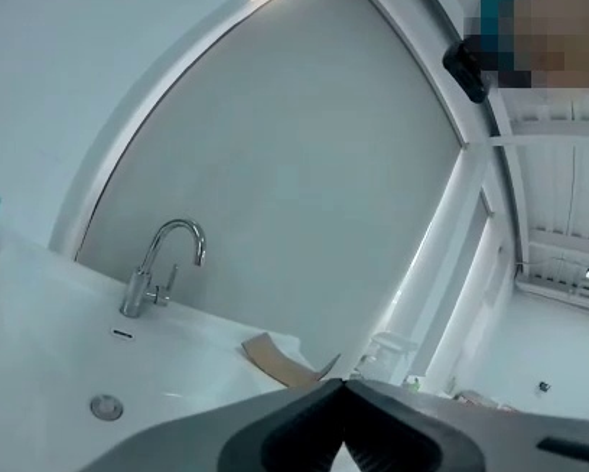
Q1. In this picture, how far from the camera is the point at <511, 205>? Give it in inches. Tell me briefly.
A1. The point at <511, 205> is at a depth of 73.6 inches.

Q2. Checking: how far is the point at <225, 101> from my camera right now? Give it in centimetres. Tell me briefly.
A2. The z-distance from the camera to the point at <225, 101> is 73.8 centimetres.

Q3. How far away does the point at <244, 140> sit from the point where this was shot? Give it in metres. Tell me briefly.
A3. From where the picture was taken, the point at <244, 140> is about 0.785 metres away.

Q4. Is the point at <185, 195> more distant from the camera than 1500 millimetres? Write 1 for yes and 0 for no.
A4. 0

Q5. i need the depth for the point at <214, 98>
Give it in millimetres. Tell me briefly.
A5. The camera is separated from the point at <214, 98> by 721 millimetres.

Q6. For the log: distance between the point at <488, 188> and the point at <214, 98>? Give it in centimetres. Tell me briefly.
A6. The point at <488, 188> and the point at <214, 98> sit about 244.6 centimetres from each other.

